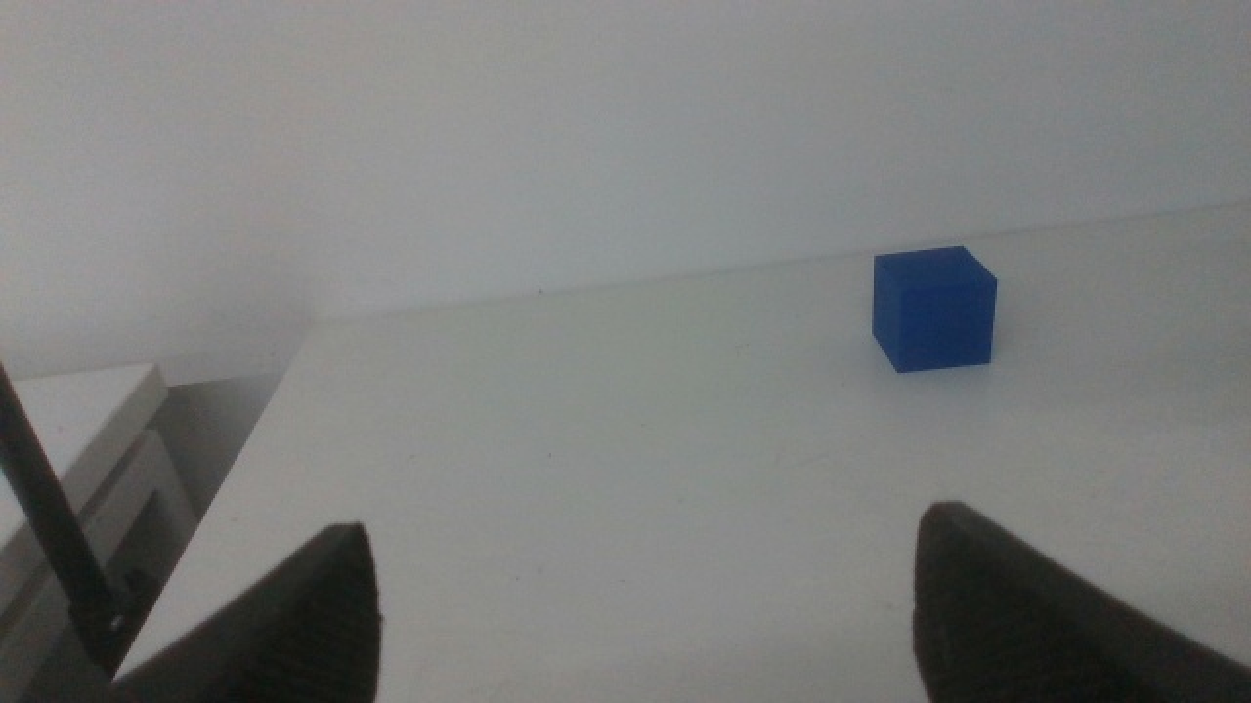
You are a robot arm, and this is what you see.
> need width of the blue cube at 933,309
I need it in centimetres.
6.6 centimetres
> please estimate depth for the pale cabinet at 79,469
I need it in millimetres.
528 millimetres
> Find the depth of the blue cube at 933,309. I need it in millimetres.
476 millimetres
